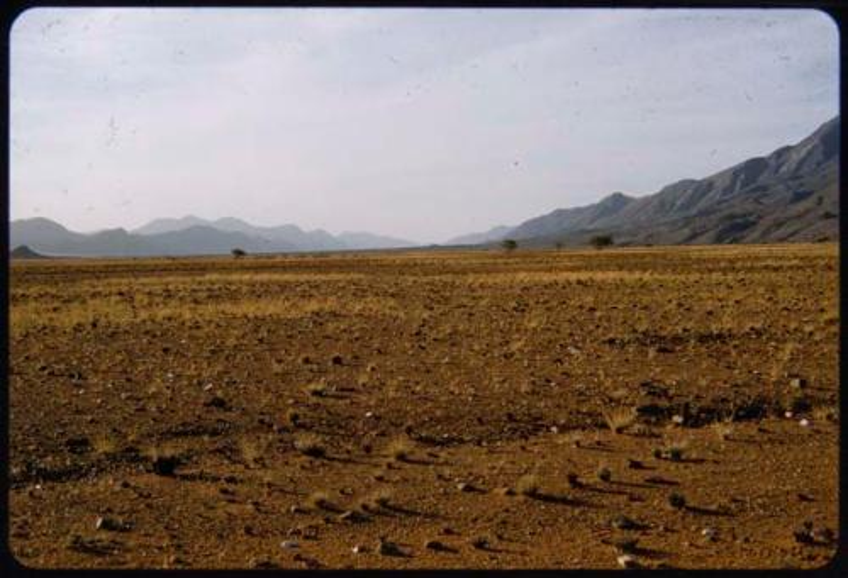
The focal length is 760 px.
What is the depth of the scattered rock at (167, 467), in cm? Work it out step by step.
Opposite edges: (151, 464), (180, 463)
True size ~ 24.7 cm
Size in the image = sqrt((180 - 151)**2 + (464 - 463)**2) = 29 px
Depth = focal length * true size / size in the image = 760 * 24.7 / 29 = 647.3 cm
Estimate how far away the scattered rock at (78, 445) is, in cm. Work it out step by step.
Opposite edges: (64, 445), (90, 445)
True size ~ 24.8 cm
Size in the image = 90 - 64 = 26 px
Depth = focal length * true size / size in the image = 760 * 24.8 / 26 = 724.9 cm
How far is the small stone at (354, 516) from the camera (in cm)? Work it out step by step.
Opposite edges: (339, 516), (367, 516)
True size ~ 20.3 cm
Size in the image = 367 - 339 = 28 px
Depth = focal length * true size / size in the image = 760 * 20.3 / 28 = 551.0 cm
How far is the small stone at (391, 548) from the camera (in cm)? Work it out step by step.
Opposite edges: (377, 544), (403, 554)
True size ~ 18.4 cm
Size in the image = sqrt((403 - 377)**2 + (554 - 544)**2) = 28 px
Depth = focal length * true size / size in the image = 760 * 18.4 / 28 = 499.4 cm
